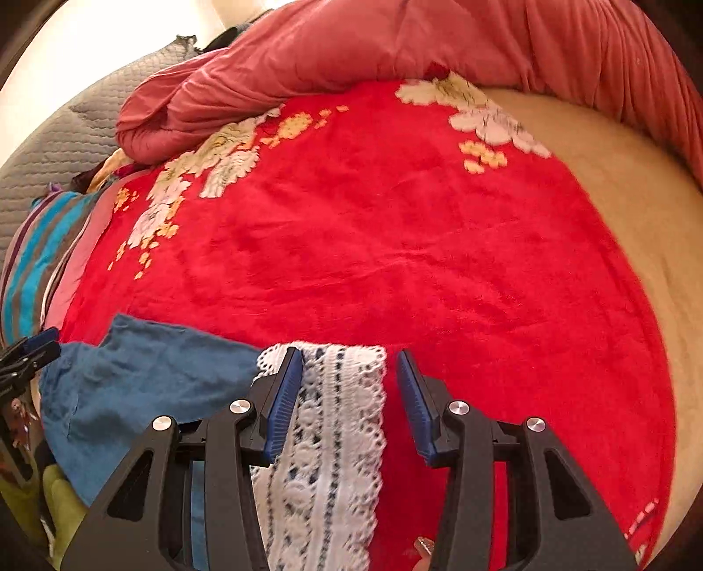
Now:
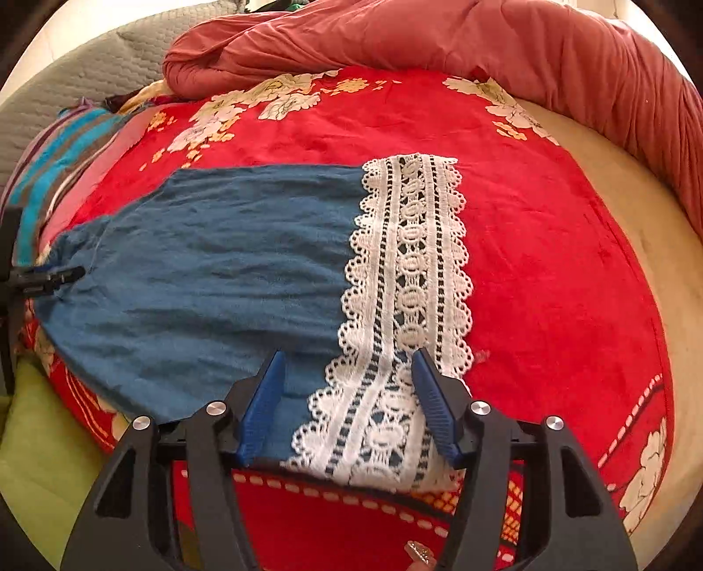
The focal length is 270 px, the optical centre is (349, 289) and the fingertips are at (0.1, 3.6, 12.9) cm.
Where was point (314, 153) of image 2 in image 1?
[245, 257]
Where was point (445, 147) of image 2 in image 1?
[396, 215]
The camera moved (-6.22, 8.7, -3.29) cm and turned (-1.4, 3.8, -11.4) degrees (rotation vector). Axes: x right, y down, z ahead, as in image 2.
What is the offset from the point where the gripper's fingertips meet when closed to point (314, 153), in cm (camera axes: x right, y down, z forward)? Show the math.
In image 1: (245, 257)
Lens distortion: large, but it mostly cancels out here
Corrected for the turn = (245, 257) rotated by (1.4, -3.8, 11.4) degrees = (233, 227)
Disparity in x = 233 - 314 = -81 px
Pixels from centre = 233 - 349 = -116 px
Depth = (focal length · move right - pixels from centre · move ahead) / disparity = (270 · (-6.22) - (-116) · (-3.29)) / (-81) = (-1679.4 - 381.64) / (-81) = -2061.04 / (-81) = 25.4 cm
Right of the camera ≈ -3.6 cm
Down from the camera ≈ -14.1 cm
From the fingertips = (right, down, depth) - fingertips = (-3.6, -14.1, 25.4) - (0.1, 3.6, 12.9) = (-3.7, -17.7, 12.5) cm
Between the fingers? no
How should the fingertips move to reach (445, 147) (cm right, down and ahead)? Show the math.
In image 1: (396, 215)
Lens distortion: too large to triangulate
Depth by eye ≈ 22.5 cm
Right of the camera ≈ 9.4 cm
Down from the camera ≈ -13.8 cm
From the fingertips = (right, down, depth) - fingertips = (9.4, -13.8, 22.5) - (0.1, 3.6, 12.9) = (9.3, -17.4, 9.6) cm
Between the fingers? no
